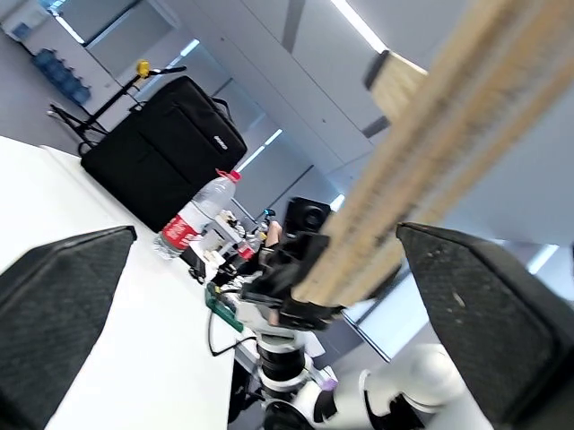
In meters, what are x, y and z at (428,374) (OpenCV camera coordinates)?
(0.154, 0.162, 0.299)

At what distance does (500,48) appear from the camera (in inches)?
3.98

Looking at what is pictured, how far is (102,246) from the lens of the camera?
78 mm

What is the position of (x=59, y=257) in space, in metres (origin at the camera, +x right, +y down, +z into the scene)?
(-0.052, 0.007, 0.062)

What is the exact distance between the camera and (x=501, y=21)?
97mm

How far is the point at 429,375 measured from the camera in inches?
11.75

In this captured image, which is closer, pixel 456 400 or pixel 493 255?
pixel 493 255

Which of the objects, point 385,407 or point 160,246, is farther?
point 160,246

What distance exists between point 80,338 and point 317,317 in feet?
0.603

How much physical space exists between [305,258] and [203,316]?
49.7cm

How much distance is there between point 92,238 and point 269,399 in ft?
1.273

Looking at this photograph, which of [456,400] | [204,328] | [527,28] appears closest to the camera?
[527,28]

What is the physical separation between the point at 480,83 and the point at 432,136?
0.080 ft

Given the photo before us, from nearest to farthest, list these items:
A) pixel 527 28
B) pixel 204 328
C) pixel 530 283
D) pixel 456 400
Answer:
pixel 530 283 → pixel 527 28 → pixel 456 400 → pixel 204 328

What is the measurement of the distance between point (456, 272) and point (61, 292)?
3.62 inches

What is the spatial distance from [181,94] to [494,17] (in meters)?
0.837

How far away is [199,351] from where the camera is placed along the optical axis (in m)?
0.470

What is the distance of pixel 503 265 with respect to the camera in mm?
57

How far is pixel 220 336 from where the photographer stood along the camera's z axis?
58.9cm

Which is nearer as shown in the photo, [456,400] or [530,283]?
[530,283]

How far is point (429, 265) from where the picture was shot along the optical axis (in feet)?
0.256

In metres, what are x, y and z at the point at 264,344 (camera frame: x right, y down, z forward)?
(-0.029, 0.146, 0.338)

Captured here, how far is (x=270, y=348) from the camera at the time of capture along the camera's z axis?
1.106 feet
